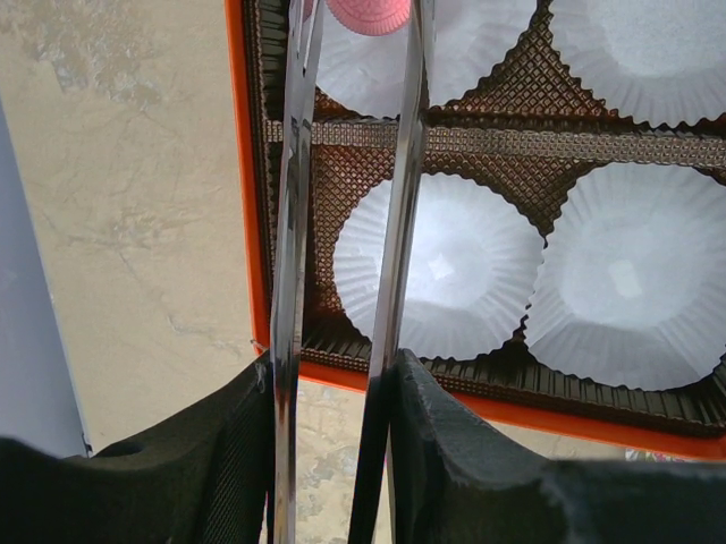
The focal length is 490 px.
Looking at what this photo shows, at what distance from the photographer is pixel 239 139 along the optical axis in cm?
19.2

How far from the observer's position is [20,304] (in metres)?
0.382

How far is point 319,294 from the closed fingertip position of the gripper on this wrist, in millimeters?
106

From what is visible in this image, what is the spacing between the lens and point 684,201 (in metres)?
0.187

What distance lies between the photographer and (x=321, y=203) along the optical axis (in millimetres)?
241

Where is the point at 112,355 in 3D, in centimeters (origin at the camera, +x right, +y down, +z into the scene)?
(-18.0, 6.0, 35.1)

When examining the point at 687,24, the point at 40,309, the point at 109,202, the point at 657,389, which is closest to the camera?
the point at 687,24

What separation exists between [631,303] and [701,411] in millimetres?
51

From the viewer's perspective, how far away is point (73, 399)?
1.430 feet

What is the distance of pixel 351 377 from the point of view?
0.218 m

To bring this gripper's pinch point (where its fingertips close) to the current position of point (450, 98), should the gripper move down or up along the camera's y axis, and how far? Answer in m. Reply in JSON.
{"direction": "up", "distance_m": 0.094}

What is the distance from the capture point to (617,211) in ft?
0.658

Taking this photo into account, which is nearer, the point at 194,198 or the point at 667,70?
the point at 667,70

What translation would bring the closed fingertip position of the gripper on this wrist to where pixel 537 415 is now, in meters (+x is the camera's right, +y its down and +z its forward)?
(0.076, 0.031, 0.046)

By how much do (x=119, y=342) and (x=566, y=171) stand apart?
0.307m

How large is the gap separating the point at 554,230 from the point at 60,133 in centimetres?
28.7

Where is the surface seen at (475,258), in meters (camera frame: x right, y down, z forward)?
(0.053, -0.006, 0.227)

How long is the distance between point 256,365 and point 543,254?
130 mm

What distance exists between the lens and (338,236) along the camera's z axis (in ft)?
0.785

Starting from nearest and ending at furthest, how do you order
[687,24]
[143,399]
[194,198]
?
[687,24] → [194,198] → [143,399]

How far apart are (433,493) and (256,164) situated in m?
0.163

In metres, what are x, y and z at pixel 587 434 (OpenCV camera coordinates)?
(0.086, 0.063, 0.185)

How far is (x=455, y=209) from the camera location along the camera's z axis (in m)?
0.220

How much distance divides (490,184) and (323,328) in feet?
0.346

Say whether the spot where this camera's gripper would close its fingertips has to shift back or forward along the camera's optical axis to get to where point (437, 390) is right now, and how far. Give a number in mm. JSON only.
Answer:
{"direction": "back", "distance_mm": 38}

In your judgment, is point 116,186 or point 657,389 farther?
point 116,186

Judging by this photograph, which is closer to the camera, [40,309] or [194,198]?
[194,198]
